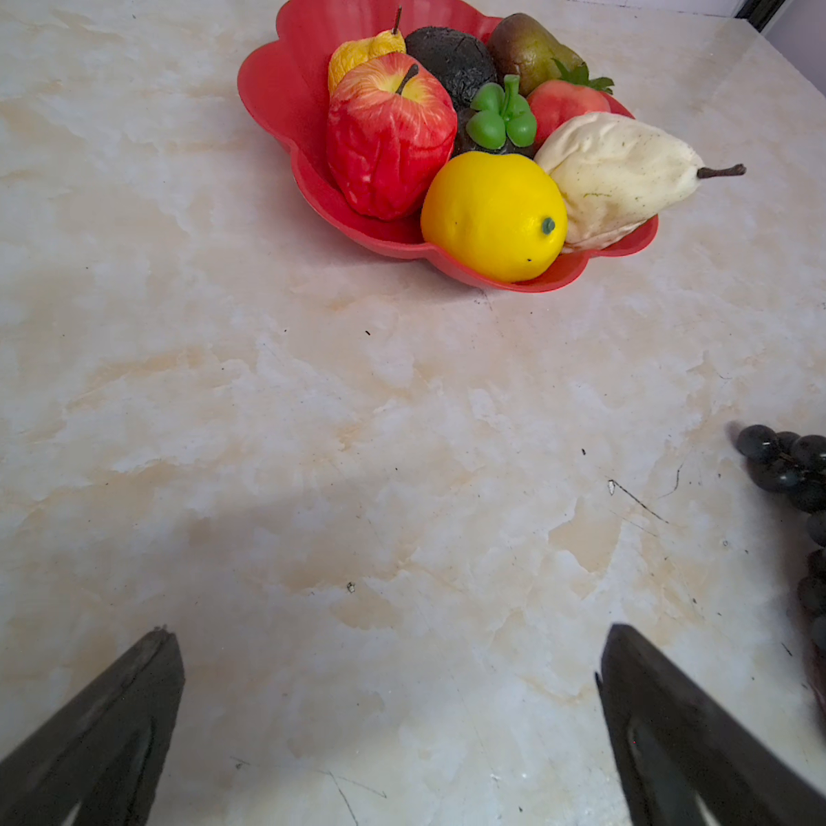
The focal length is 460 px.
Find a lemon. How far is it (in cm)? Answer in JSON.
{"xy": [495, 210], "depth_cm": 21.4}
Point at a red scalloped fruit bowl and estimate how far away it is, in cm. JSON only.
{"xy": [284, 70], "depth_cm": 26.6}
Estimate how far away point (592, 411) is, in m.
0.259
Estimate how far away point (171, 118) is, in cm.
28.7
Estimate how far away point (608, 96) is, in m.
0.307
